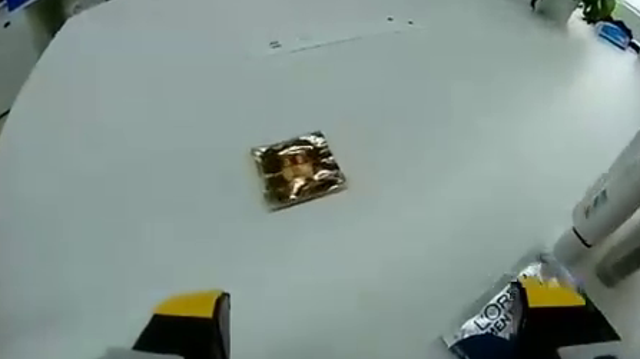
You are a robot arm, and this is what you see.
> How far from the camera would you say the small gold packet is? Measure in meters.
0.238 metres
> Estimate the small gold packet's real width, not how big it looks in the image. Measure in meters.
0.062 metres
